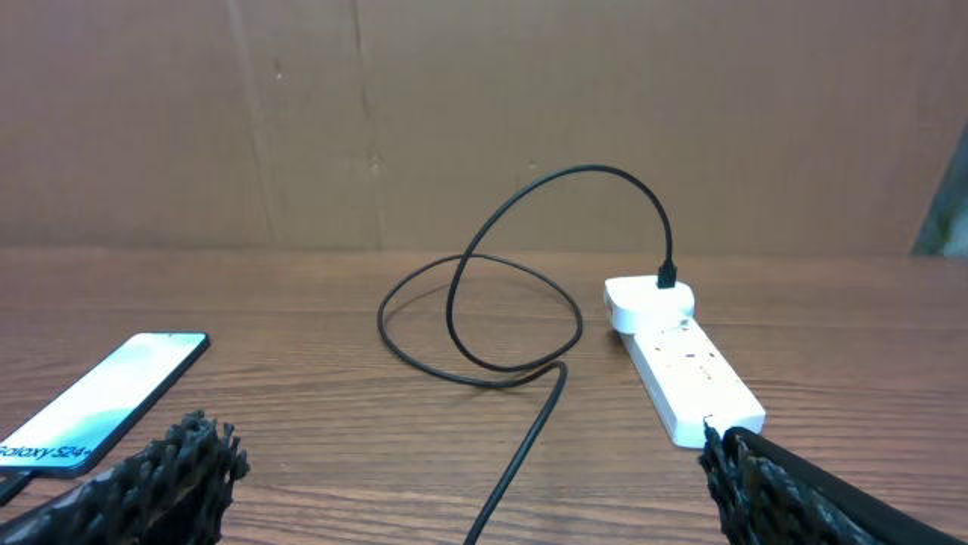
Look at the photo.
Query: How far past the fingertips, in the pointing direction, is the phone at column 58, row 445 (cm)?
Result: 18.0 cm
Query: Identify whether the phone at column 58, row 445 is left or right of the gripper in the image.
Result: left
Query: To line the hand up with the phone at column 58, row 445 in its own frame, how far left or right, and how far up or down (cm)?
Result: left: 29.0 cm / down: 17.7 cm
